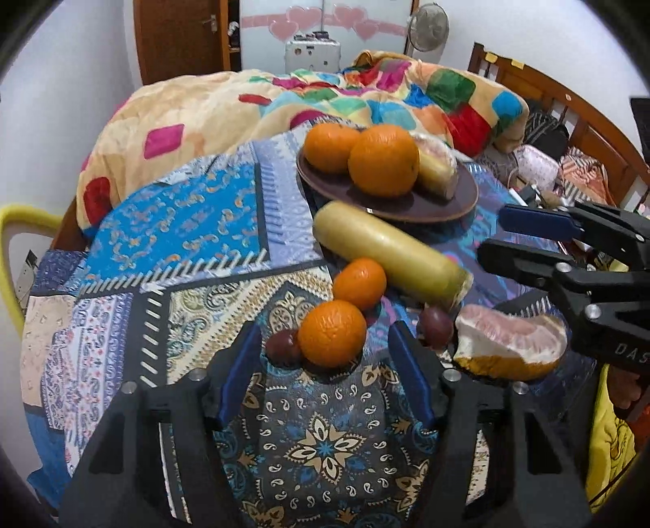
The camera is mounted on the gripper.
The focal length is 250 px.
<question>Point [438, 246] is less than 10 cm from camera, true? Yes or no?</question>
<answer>No.</answer>
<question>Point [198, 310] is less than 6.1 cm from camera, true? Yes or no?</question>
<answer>No.</answer>
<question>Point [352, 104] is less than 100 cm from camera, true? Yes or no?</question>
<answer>Yes.</answer>
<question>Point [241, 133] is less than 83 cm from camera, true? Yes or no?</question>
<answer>Yes.</answer>
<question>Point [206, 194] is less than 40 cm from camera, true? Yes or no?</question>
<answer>Yes.</answer>
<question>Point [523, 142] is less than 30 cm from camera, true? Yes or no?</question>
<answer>No.</answer>
